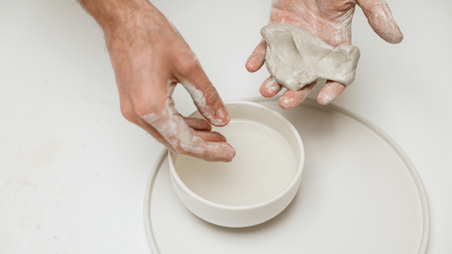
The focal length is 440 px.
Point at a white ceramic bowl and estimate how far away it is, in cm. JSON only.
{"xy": [252, 210], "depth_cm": 41.1}
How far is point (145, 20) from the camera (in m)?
0.43
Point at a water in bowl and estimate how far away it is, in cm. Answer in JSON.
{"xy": [245, 169], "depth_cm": 48.2}
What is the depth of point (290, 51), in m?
0.51
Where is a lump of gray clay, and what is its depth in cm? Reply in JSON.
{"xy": [306, 57], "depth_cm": 50.4}
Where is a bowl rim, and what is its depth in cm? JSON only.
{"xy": [255, 205], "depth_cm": 40.8}
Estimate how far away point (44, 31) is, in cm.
61.2
